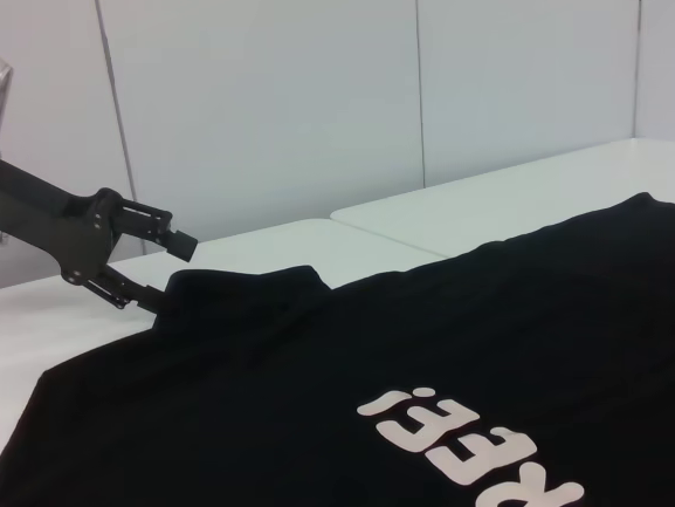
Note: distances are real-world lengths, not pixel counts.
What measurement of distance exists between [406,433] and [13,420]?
252mm

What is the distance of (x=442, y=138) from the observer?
0.98 meters

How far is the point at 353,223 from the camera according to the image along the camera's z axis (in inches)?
32.33

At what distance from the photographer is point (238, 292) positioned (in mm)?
585

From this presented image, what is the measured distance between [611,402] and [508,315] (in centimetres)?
13.6

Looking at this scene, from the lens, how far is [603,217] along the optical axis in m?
0.74

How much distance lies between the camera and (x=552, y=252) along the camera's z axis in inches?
25.83

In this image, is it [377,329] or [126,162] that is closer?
[377,329]

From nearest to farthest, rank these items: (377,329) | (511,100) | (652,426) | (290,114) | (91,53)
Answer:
(652,426) < (377,329) < (91,53) < (290,114) < (511,100)

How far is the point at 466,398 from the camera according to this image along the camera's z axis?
41.7 cm

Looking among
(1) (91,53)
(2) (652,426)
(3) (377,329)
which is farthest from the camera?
(1) (91,53)

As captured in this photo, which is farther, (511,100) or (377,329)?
(511,100)

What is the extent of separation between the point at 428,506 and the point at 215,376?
0.626 feet

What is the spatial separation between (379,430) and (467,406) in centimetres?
5.4

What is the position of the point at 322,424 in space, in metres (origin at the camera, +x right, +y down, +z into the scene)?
(-0.009, 0.097, 0.404)

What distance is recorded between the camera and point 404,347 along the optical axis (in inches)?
19.33

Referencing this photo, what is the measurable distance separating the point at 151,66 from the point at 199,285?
317 millimetres

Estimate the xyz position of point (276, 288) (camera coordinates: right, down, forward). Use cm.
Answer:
(-5.1, 2.9, 59.5)

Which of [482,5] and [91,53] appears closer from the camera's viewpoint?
[91,53]

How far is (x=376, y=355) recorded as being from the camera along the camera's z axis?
48.2 cm

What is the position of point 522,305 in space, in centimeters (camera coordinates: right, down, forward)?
(14.3, 4.0, 54.4)

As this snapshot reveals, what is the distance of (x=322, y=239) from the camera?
30.38 inches

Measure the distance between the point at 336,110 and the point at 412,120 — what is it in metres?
0.12
